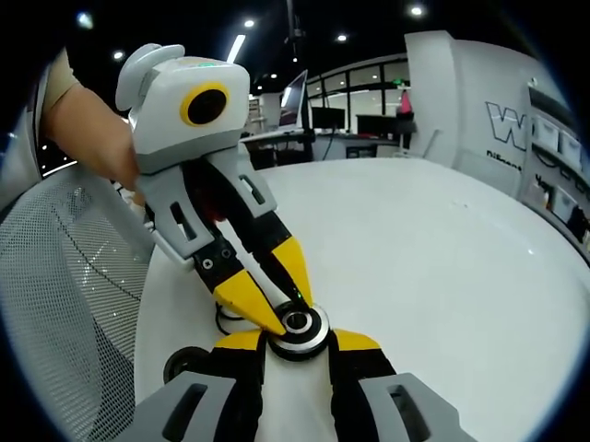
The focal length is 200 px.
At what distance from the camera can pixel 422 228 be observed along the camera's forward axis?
0.795 ft

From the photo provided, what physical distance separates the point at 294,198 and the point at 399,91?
2.988 meters

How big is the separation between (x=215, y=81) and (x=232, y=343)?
129 millimetres

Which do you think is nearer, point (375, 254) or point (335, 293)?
point (335, 293)

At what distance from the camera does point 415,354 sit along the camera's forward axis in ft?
0.329

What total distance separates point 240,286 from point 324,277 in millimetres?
97

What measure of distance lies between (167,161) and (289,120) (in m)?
0.677

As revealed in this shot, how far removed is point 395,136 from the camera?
1.850 m

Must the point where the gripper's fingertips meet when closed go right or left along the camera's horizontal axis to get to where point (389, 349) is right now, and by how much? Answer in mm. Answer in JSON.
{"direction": "right", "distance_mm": 61}

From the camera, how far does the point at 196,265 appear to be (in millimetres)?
95

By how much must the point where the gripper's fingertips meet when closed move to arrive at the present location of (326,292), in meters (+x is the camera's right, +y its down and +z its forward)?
(0.021, -0.011, 0.036)

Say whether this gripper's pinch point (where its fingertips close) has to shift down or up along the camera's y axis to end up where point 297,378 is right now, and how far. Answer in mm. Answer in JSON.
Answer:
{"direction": "down", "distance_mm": 30}

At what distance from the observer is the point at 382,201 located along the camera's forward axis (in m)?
0.328

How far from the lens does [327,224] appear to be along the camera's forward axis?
0.857ft

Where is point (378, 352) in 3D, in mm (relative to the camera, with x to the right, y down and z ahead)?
(39, 58, 76)

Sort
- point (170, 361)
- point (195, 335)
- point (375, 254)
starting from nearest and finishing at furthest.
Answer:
point (170, 361) → point (195, 335) → point (375, 254)

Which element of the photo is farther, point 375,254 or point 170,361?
point 375,254

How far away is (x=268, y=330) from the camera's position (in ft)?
0.345

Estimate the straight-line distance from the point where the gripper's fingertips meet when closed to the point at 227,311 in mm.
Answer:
66

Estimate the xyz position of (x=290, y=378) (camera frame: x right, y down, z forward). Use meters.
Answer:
(-0.004, 0.092, 0.098)

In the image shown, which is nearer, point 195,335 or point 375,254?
point 195,335

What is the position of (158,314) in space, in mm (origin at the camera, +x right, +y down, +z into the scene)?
(-128, 74, 134)

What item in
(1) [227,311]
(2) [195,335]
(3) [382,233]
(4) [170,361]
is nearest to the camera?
(4) [170,361]

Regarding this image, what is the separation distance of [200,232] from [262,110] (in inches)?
170.87

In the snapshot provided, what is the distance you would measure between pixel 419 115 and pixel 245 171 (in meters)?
2.272

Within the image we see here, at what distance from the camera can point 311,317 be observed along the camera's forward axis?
11.9 cm

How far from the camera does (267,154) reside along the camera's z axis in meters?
2.797
